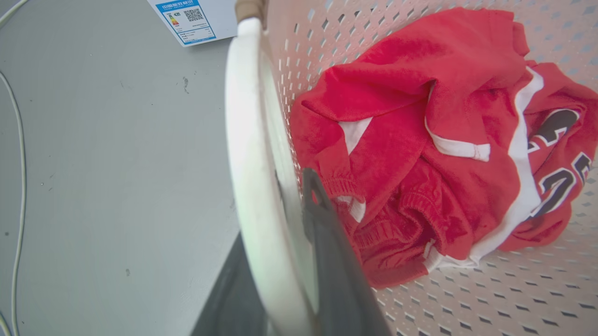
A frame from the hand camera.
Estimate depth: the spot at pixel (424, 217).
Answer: 8.0 in.
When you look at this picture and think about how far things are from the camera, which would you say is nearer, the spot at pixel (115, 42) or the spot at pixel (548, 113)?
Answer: The spot at pixel (548, 113).
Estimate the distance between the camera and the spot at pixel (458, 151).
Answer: 7.4 in.
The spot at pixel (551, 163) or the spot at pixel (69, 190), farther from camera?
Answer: The spot at pixel (69, 190).
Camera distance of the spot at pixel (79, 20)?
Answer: 21.6 in.
